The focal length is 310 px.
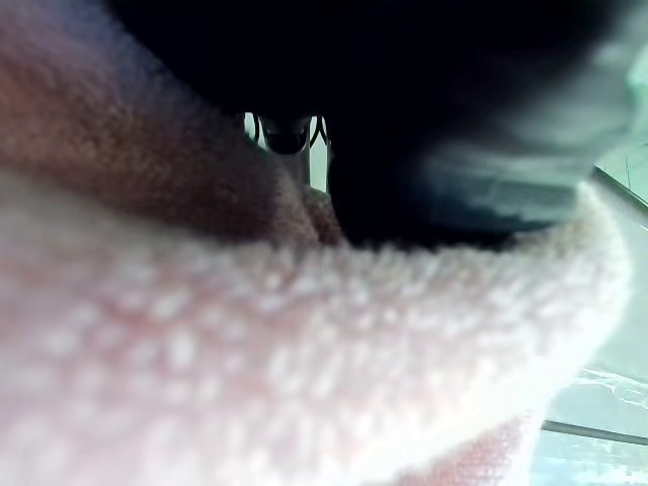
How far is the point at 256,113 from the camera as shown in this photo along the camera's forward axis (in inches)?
3.55

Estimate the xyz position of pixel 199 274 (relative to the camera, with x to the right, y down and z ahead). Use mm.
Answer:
(-30, 5, 69)

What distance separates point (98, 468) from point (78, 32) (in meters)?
0.101

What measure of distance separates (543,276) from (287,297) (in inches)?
2.64

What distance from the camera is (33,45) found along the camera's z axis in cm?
7.3

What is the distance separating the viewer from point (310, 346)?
0.227ft

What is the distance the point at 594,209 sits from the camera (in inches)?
3.42

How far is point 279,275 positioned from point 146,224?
0.112 ft

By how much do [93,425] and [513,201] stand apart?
0.322ft

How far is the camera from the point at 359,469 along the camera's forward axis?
0.068 meters

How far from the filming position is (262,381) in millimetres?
64

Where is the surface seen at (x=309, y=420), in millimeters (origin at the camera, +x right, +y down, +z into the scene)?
(-5, 36, 65)

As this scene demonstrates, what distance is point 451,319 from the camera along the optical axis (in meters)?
0.077

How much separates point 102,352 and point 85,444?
1.5cm

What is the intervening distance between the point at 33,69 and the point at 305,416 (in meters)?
0.104

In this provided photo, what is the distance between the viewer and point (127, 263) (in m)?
0.064

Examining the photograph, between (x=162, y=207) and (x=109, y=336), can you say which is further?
(x=162, y=207)

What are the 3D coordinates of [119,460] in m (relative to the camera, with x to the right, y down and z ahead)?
(-0.037, 0.036, 0.053)

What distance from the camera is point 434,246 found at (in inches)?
3.23
